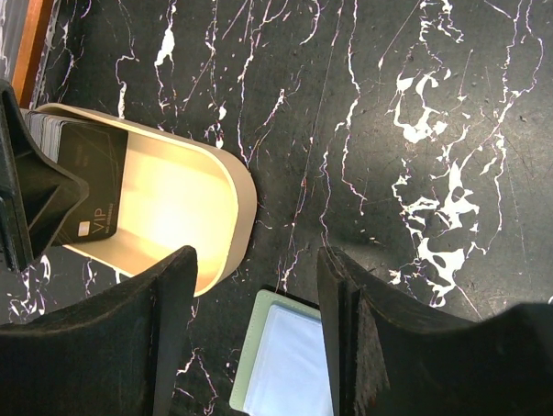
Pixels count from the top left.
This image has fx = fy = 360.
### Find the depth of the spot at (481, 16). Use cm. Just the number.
20.3

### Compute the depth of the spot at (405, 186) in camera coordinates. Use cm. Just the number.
22.6

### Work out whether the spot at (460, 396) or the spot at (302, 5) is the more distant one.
spot at (302, 5)

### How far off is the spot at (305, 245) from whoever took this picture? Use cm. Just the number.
25.2

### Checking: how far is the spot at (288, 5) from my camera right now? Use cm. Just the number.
23.8

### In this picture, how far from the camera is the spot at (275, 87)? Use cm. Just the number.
24.7

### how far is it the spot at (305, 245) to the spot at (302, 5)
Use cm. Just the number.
15.9

